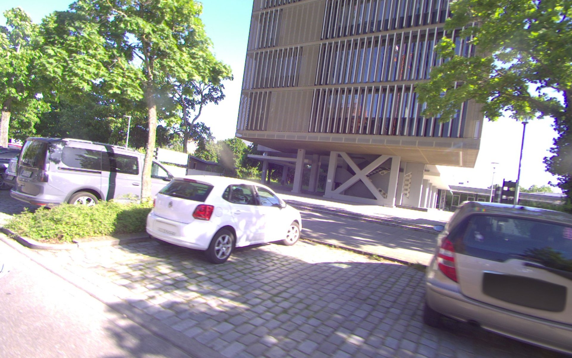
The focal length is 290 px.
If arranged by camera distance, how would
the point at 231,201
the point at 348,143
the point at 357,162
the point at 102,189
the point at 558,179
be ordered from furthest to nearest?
the point at 357,162
the point at 348,143
the point at 558,179
the point at 102,189
the point at 231,201

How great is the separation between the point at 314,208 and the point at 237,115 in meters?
16.3

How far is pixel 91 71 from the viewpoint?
5.08 metres

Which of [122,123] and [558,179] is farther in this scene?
[122,123]

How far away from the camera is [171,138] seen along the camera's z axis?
33190mm

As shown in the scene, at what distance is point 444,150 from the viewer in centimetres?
2002

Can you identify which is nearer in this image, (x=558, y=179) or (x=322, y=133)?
(x=558, y=179)

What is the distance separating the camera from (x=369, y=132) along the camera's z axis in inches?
860

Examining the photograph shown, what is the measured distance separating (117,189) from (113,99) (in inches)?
97.1

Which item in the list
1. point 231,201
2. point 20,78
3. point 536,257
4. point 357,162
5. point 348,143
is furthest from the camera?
point 357,162

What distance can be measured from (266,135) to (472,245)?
24221 mm

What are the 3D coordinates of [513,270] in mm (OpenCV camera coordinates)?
(2290, 811, 2978)

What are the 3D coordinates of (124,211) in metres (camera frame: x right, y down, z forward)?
(-3.48, 0.50, 6.28)

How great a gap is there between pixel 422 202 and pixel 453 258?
3210 centimetres

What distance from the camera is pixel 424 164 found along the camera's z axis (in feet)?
91.8

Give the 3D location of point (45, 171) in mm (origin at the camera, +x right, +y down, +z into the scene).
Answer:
(-5170, -306, 6279)

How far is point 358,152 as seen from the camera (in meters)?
26.7

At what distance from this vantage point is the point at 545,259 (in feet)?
9.38

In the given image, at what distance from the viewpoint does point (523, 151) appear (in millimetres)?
11881

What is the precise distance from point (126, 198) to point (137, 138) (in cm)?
2781

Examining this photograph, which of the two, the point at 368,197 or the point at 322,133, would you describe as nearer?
the point at 322,133

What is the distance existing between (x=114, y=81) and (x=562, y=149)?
44.0 feet

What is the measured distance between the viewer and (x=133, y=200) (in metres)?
7.01
